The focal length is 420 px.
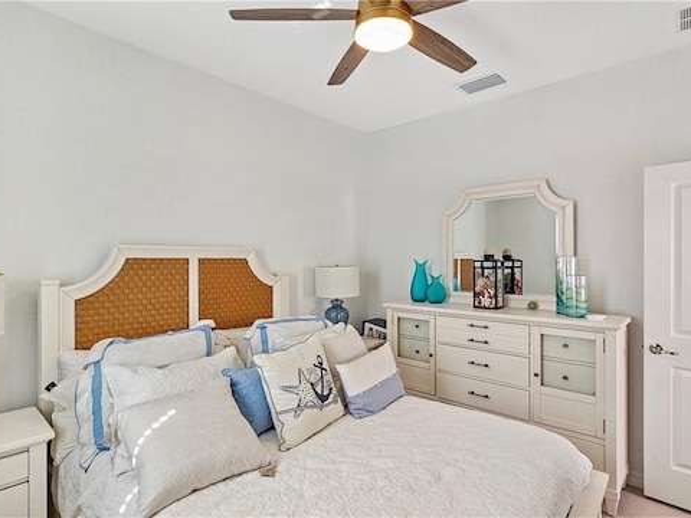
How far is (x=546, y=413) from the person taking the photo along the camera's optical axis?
2561 millimetres

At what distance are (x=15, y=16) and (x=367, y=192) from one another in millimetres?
2755

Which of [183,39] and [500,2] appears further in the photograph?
[183,39]

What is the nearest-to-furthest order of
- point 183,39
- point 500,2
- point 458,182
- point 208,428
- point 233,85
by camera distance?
point 208,428 < point 500,2 < point 183,39 < point 233,85 < point 458,182

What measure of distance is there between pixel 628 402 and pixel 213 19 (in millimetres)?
3282

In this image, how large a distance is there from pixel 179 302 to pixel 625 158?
2.93 m

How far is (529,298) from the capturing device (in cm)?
300

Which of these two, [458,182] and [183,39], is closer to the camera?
[183,39]

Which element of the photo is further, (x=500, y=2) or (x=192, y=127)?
(x=192, y=127)

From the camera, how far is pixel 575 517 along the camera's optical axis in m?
1.68

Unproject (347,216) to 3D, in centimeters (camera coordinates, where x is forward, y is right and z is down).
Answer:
(382, 2, -39)

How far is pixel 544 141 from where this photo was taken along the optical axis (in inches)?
117

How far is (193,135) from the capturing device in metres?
2.71

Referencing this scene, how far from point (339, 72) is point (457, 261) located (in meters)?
1.86

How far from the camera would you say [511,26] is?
2.21 meters

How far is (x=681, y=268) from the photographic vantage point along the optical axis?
2.30 m

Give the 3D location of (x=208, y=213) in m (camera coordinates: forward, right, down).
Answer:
(2.78, -0.91, -0.30)

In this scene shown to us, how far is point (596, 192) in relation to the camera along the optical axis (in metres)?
2.76

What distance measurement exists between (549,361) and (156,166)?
2.68 meters

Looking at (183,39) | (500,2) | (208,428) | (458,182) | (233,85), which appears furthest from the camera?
(458,182)

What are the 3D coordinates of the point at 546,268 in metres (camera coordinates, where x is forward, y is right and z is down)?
(2.94, 1.42, 0.07)

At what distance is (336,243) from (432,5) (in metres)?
2.31

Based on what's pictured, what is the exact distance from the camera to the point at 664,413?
2.35 metres
